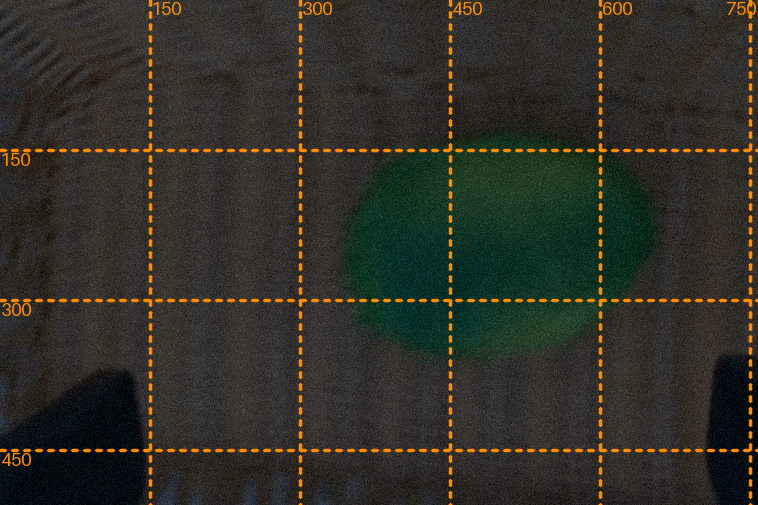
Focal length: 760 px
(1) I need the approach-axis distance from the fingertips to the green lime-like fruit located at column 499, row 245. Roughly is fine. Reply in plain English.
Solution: Roughly 8 centimetres.
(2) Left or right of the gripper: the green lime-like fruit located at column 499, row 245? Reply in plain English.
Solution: The green lime-like fruit located at column 499, row 245? right.
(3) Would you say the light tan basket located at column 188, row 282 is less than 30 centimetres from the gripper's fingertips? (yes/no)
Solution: yes
